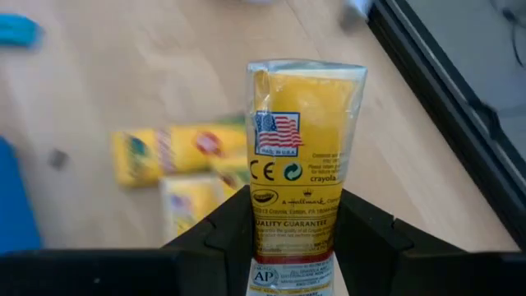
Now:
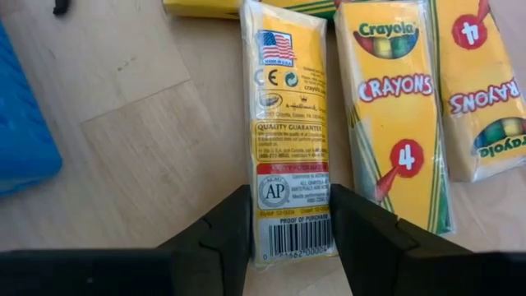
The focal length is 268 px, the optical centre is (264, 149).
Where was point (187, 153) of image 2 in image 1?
hidden
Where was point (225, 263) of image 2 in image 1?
on the gripper
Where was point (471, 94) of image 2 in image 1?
hidden
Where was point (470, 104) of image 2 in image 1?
hidden
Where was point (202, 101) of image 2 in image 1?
[140, 220]
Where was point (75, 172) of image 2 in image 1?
hidden
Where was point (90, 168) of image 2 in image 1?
hidden
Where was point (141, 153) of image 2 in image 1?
hidden
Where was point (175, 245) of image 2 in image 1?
on the gripper
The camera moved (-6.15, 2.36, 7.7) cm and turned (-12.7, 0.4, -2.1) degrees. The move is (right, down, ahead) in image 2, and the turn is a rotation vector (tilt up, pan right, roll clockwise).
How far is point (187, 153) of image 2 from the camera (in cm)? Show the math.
Same point in image 1: hidden, so can't triangulate
Depth by eye ~ 10.5 cm
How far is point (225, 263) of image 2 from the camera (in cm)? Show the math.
Same point in image 1: it moves with the camera, so can't triangulate
Depth by eye ~ 6.4 cm
